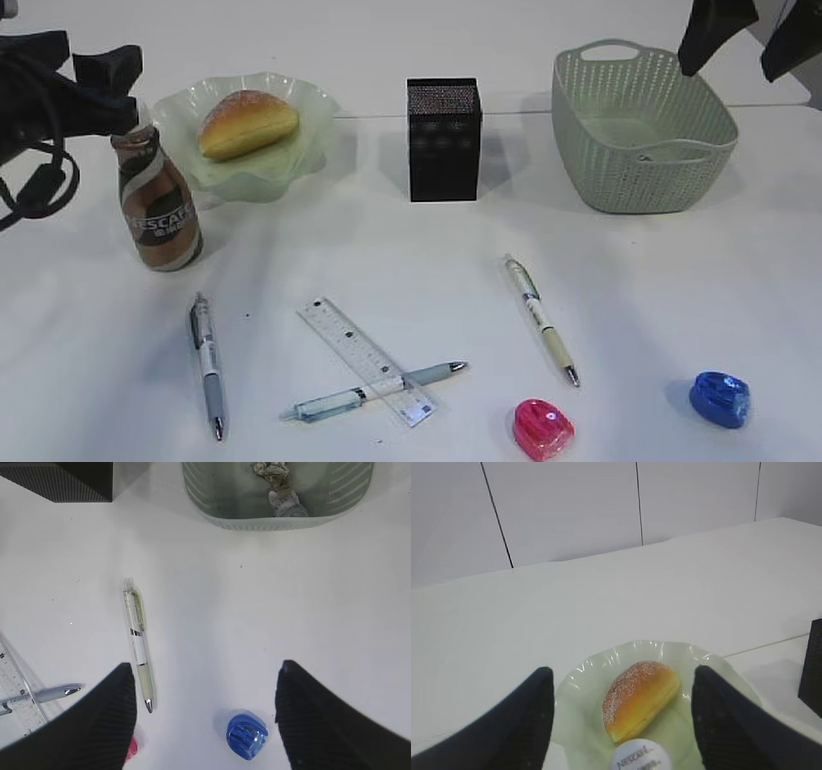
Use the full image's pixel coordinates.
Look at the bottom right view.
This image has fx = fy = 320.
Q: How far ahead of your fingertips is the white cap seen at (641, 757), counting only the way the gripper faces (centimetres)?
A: 1.6 centimetres
